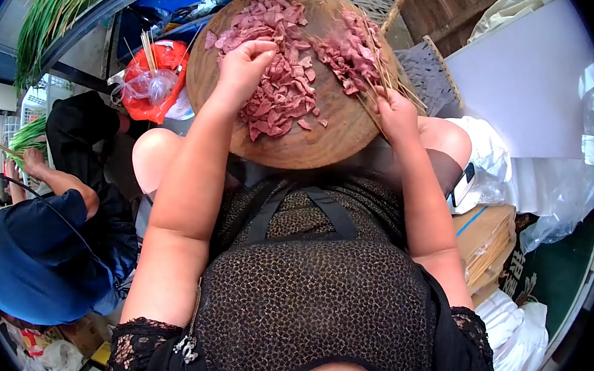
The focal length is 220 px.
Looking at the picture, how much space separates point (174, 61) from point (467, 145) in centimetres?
78.7

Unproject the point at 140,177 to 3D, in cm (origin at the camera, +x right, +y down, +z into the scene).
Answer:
(-24.5, -0.9, 27.6)

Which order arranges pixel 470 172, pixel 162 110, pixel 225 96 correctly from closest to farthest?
pixel 225 96, pixel 162 110, pixel 470 172

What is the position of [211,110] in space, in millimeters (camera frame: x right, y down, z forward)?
(-110, -97, 254)

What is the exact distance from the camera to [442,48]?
1.958ft

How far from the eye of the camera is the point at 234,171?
0.781 m

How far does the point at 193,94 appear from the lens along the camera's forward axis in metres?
0.392

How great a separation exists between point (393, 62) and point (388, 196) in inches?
11.98

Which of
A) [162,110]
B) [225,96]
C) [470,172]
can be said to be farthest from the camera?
[470,172]

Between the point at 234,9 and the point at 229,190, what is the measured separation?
419 mm

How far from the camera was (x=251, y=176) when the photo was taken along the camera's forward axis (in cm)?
76.8

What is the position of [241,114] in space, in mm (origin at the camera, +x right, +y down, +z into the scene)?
(-106, -136, 395)

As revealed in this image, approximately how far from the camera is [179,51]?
1.511ft

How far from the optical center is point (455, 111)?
1.859 feet

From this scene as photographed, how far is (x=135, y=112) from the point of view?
1.560ft

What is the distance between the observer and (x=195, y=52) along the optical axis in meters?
0.379

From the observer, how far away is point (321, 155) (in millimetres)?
421

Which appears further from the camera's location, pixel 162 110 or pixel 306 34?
pixel 162 110

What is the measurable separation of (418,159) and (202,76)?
1.446 feet

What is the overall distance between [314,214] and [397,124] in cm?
19.3

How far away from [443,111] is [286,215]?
2.103 feet

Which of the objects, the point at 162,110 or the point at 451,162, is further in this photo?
the point at 162,110
